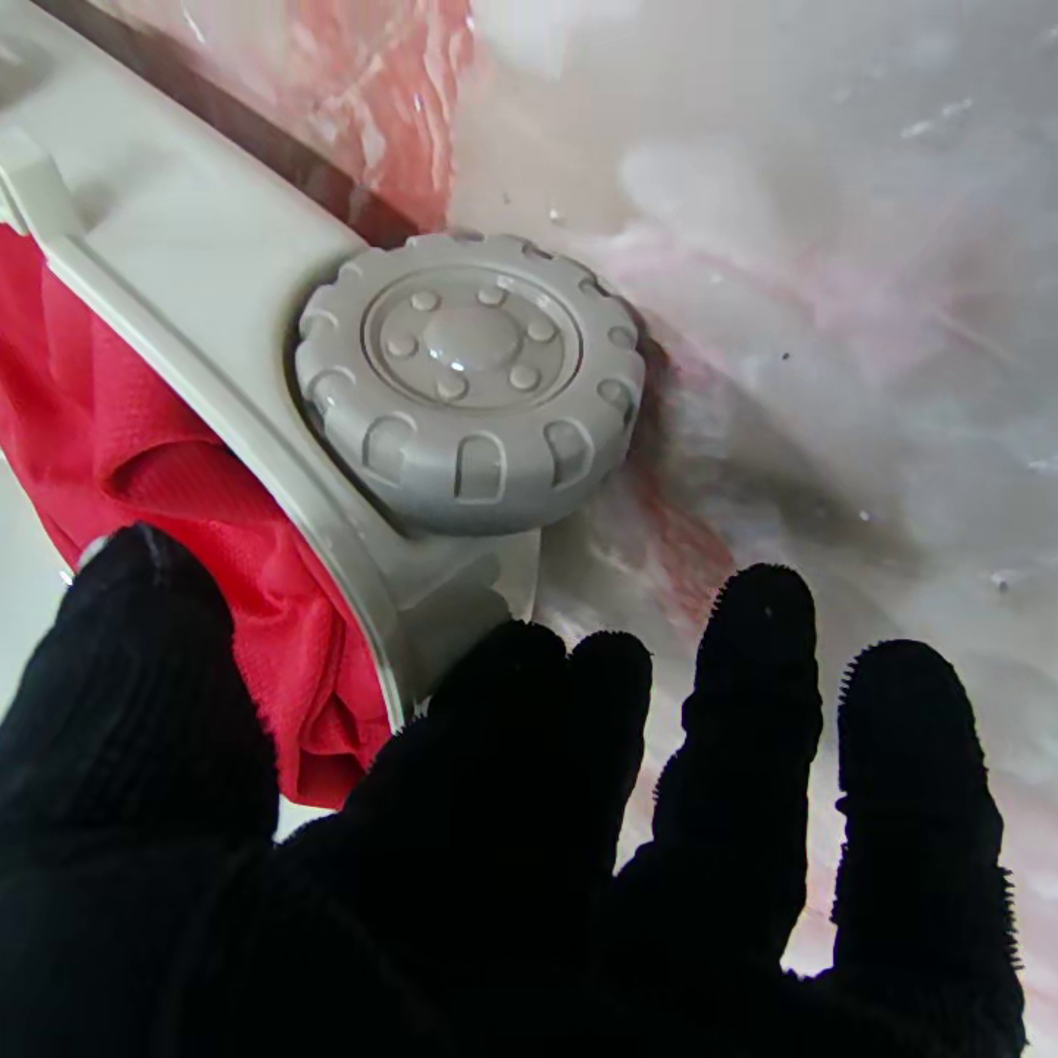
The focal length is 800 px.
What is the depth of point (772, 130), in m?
0.105
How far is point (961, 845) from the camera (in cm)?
9.7
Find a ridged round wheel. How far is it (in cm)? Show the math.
Position in the image: (470, 365)
Endpoints: (297, 384), (641, 384)
Size in pixels = 641 - 297 = 344 px
True size ≈ 5.1 cm
Depth = focal length · true size / size in pixels = 800 · 5.1 / 344 = 11.9 cm
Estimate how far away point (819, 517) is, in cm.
13.7
